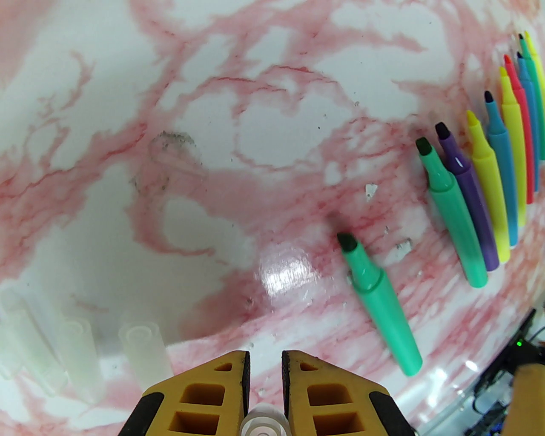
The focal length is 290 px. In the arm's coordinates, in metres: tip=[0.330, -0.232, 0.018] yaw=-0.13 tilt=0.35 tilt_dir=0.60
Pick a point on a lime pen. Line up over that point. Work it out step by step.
Lime pen: at (371, 283)
Where the gripper would land: (238, 329)
Gap right in the picture ≈ 0.052 m
Gap up in the picture ≈ 0.016 m
Picture right, in the arm's axes = (cos(yaw), sin(yaw)) = (cos(-0.13), sin(-0.13)) = (0.992, -0.130)
Picture up, in the arm's axes = (-sin(yaw), cos(yaw)) = (0.130, 0.992)
Move = gap right * picture right + gap up * picture up = 0.052 * (0.992, -0.130) + 0.016 * (0.130, 0.992) = (0.054, 0.009) m
Goal = tip + move = (0.330, -0.232) + (0.054, 0.009) = (0.384, -0.223) m
Length of the move = sqrt(0.054^2 + 0.009^2) = 0.055 m
Lined up before moving (within 0.02 m)? 0.055 >= 0.02, so no
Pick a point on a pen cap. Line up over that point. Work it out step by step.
Pen cap: at (76, 344)
Where the gripper would land: (238, 329)
Gap right in the picture ≈ -0.067 m
Gap up in the picture ≈ -0.003 m
Picture right, in the arm's axes = (cos(yaw), sin(yaw)) = (cos(-0.13), sin(-0.13)) = (0.992, -0.130)
Picture up, in the arm's axes = (-sin(yaw), cos(yaw)) = (0.130, 0.992)
Move = gap right * picture right + gap up * picture up = -0.067 * (0.992, -0.130) + (-0.003) * (0.130, 0.992) = (-0.067, 0.006) m
Goal = tip + move = (0.330, -0.232) + (-0.067, 0.006) = (0.263, -0.226) m
Length of the move = sqrt((-0.067)^2 + 0.006^2) = 0.067 m
Lined up before moving (within 0.02 m)? 0.067 >= 0.02, so no
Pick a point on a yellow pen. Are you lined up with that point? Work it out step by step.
Yellow pen: at (483, 156)
Where the gripper would land: (238, 329)
Gap right in the picture ≈ 0.130 m
Gap up in the picture ≈ 0.073 m
Picture right, in the arm's axes = (cos(yaw), sin(yaw)) = (cos(-0.13), sin(-0.13)) = (0.992, -0.130)
Picture up, in the arm's axes = (-sin(yaw), cos(yaw)) = (0.130, 0.992)
Move = gap right * picture right + gap up * picture up = 0.130 * (0.992, -0.130) + 0.073 * (0.130, 0.992) = (0.138, 0.056) m
Goal = tip + move = (0.330, -0.232) + (0.138, 0.056) = (0.468, -0.176) m
Length of the move = sqrt(0.138^2 + 0.056^2) = 0.149 m
Lined up (within 0.02 m)? 0.149 >= 0.02, so no
